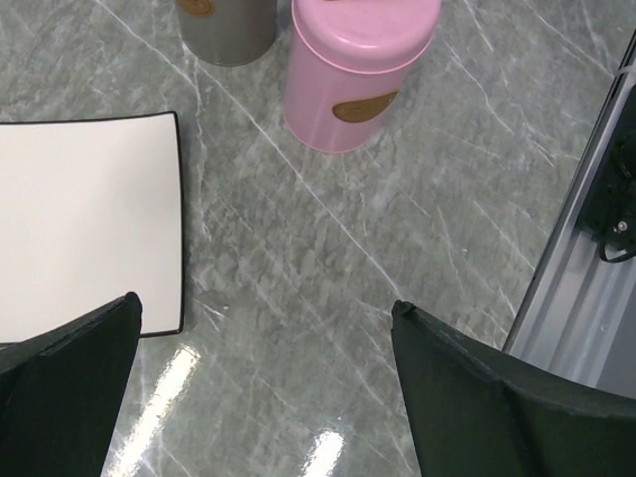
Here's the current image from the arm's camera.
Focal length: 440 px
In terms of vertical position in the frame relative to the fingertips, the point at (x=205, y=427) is further down.
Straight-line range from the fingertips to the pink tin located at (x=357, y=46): 23 cm.
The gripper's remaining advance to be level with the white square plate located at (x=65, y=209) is 21 cm.
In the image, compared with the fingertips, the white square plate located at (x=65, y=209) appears higher.
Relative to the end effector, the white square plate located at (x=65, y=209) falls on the left.
